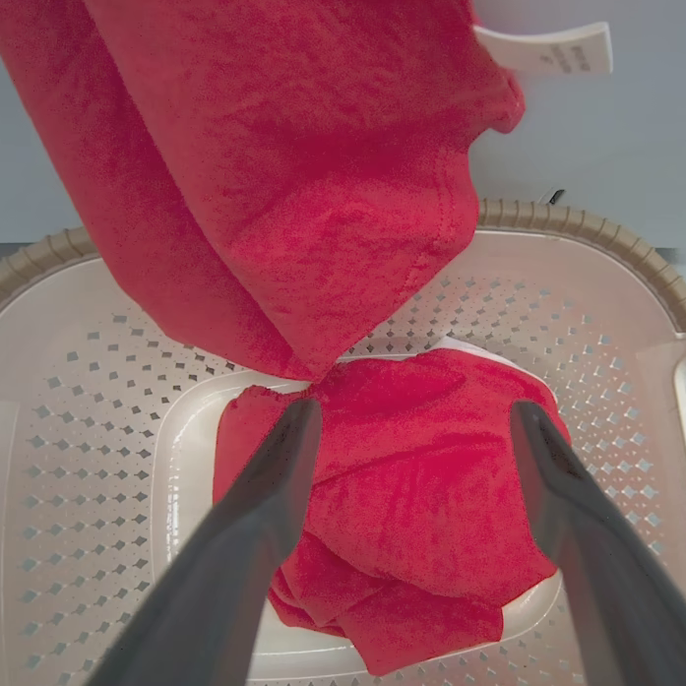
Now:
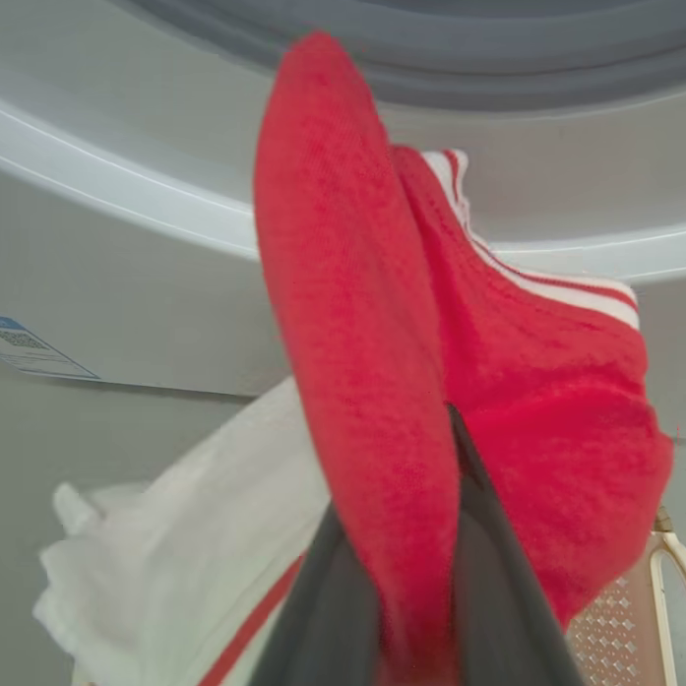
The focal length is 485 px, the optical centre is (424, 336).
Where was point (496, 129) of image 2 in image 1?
out of view
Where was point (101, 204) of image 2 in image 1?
out of view
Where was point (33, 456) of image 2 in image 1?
out of view
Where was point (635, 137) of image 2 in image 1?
out of view
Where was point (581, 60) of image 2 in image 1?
out of view
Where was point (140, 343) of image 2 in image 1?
out of view
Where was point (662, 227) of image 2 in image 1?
out of view
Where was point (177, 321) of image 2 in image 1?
out of view
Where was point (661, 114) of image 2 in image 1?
out of view
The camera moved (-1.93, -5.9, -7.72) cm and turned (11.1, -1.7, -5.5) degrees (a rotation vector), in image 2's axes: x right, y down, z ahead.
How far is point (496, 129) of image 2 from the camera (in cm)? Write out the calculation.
In image 1: out of view, so can't triangulate
Depth ≈ 14.8 cm
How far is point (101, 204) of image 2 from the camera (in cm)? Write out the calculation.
In image 1: out of view, so can't triangulate
Depth ≈ 17.2 cm
